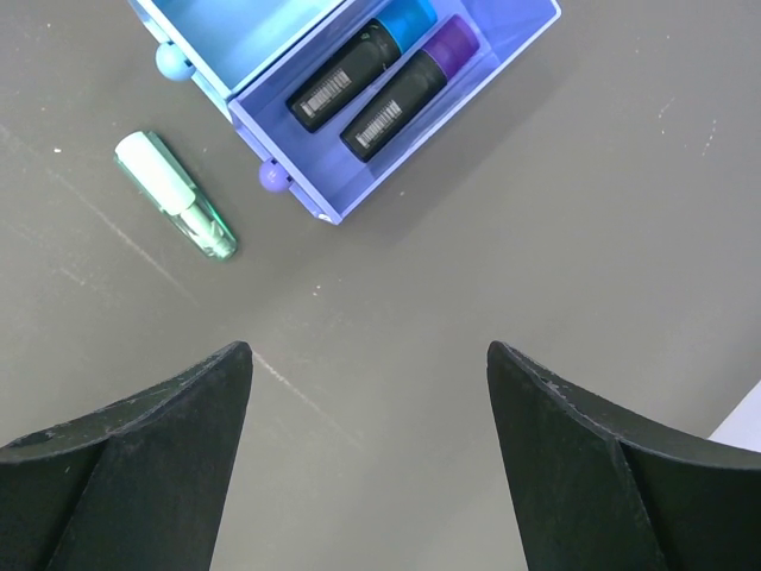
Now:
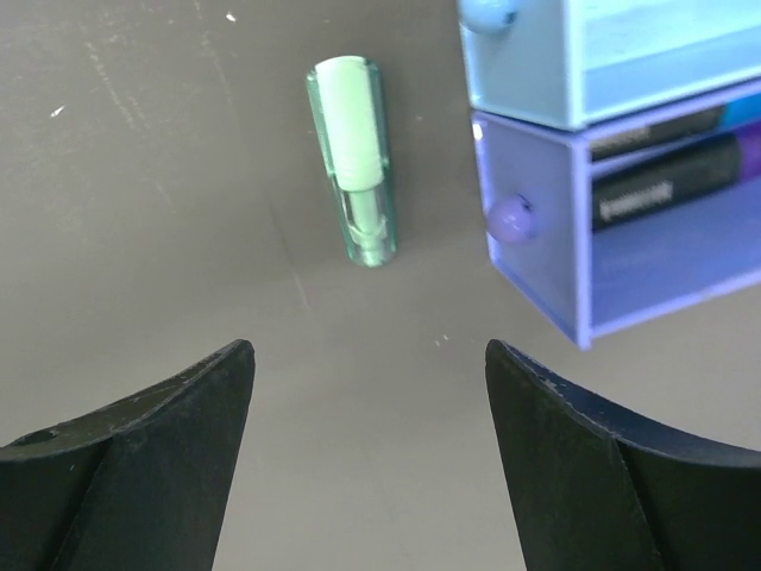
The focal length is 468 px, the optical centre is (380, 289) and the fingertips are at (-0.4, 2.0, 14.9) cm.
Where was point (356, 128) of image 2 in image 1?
[157, 173]
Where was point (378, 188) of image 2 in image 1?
[196, 203]
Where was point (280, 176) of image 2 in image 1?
[135, 229]
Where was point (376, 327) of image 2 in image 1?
[260, 301]
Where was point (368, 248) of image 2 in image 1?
[214, 245]
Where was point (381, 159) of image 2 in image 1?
[188, 185]
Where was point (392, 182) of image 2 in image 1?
[211, 197]
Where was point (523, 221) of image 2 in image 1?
[280, 171]
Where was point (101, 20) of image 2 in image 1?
out of view
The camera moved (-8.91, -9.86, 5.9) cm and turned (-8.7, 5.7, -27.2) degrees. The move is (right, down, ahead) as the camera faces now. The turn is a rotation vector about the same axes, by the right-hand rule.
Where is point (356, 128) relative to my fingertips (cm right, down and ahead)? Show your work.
Same point in image 1: (157, 173)
Lens distortion: small
Without the rotation = (157, 173) rotated by (8.7, -5.7, 27.2) degrees = (187, -26)
Disparity in x = 187 − 356 = -169 px
Pixels from centre = 187 − 380 = -193 px
Depth = (focal length × move right − pixels from centre × move ahead) / disparity = (468 × (-8.91) − (-193) × 5.9) / (-169) = (-4169.88 − (-1138.7)) / (-169) = -3031.18 / (-169) = 17.9 cm
Right of the camera = (x − centre x) × depth / focal length = (356 − 380) × 17.9 / 468 = -0.9 cm
Down from the camera = (y − centre y) × depth / focal length = (128 − 289) × 17.9 / 468 = -6.2 cm
From the fingertips = (right, down, depth) − fingertips = (-0.9, -6.2, 17.9) − (-0.4, 2.0, 14.9) = (-0.5, -8.2, 3.0) cm
Between the fingers? no
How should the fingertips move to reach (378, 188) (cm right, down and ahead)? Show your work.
Same point in image 1: (196, 203)
Lens distortion: small
Without the rotation = (196, 203) rotated by (8.7, -5.7, 27.2) degrees = (214, 29)
Disparity in x = 214 − 378 = -164 px
Pixels from centre = 214 − 380 = -166 px
Depth = (focal length × move right − pixels from centre × move ahead) / disparity = (468 × (-8.91) − (-166) × 5.9) / (-164) = (-4169.88 − (-979.4)) / (-164) = -3190.48 / (-164) = 19.5 cm
Right of the camera = (x − centre x) × depth / focal length = (378 − 380) × 19.5 / 468 = -0.1 cm
Down from the camera = (y − centre y) × depth / focal length = (188 − 289) × 19.5 / 468 = -4.2 cm
From the fingertips = (right, down, depth) − fingertips = (-0.1, -4.2, 19.5) − (-0.4, 2.0, 14.9) = (0.3, -6.2, 4.6) cm
Between the fingers? no
